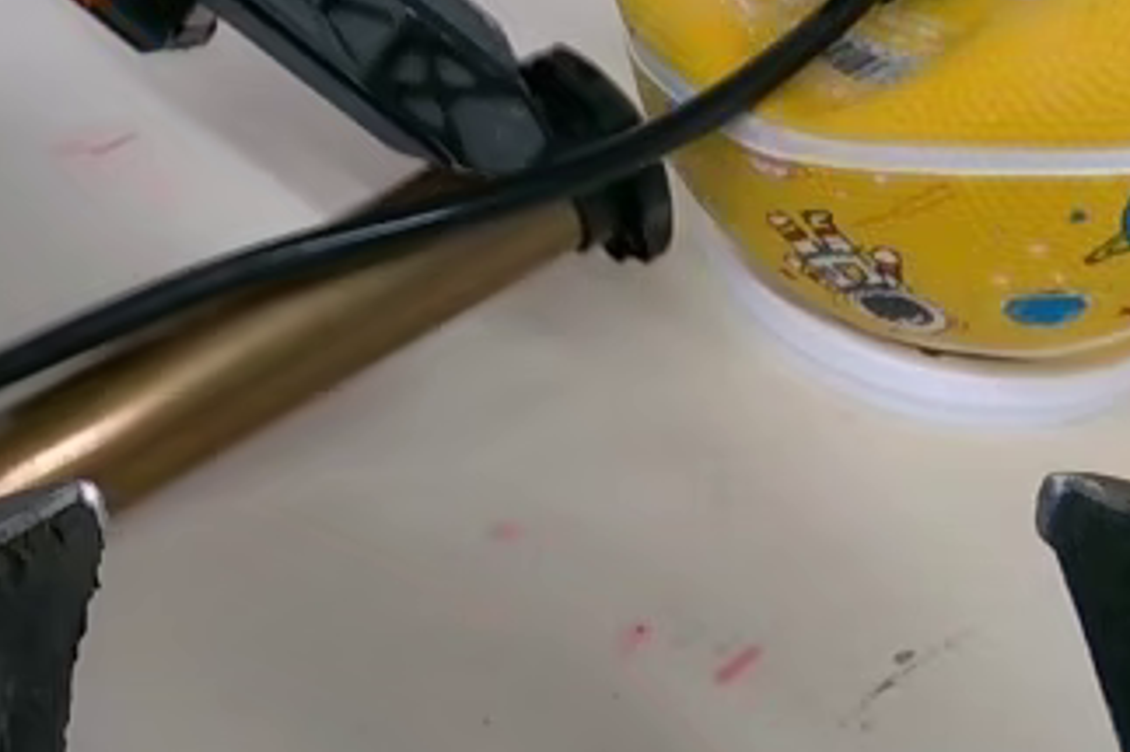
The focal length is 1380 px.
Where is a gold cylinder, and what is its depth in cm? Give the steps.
Pixel: (141, 414)
Edges: (221, 302), (280, 413)
Apparent size = sqrt((280 - 221)^2 + (413 - 302)^2) = 126 px
Real size: about 2.4 cm
Depth = focal length * real size / apparent size = 1380 * 2.4 / 126 = 26.3 cm
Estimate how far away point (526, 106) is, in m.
0.244
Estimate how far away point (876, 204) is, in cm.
24.2
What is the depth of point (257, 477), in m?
0.278
